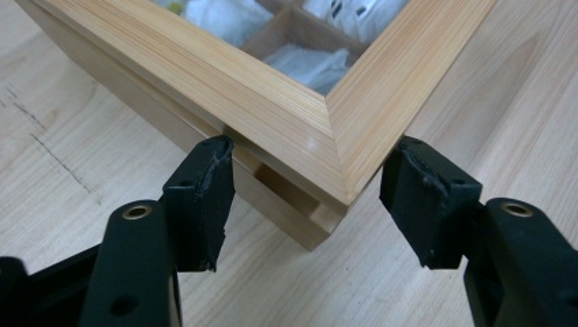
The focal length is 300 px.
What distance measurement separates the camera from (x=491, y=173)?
195mm

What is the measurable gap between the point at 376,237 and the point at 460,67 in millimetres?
151

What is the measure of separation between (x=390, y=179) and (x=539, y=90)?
0.206 metres

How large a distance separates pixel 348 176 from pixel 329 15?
3.97 inches

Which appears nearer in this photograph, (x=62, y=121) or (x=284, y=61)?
(x=284, y=61)

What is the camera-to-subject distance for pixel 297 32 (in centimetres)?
15.1

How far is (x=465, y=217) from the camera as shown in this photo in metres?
0.076

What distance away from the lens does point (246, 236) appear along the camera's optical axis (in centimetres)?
17.7

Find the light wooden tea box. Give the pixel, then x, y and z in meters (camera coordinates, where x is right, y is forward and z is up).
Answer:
[286, 115], at (-0.001, 0.089, 0.015)

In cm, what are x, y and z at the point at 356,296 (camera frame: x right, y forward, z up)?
(3.8, 16.7, -7.5)

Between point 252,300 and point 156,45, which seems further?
point 252,300

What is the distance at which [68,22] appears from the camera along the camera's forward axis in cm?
11.3

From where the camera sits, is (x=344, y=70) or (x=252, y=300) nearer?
(x=344, y=70)

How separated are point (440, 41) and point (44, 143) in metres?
0.238

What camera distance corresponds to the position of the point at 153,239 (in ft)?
0.208

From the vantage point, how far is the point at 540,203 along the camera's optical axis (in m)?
0.188

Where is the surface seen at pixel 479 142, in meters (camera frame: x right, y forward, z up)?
(0.131, 0.203, 0.015)

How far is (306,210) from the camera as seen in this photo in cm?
9.6
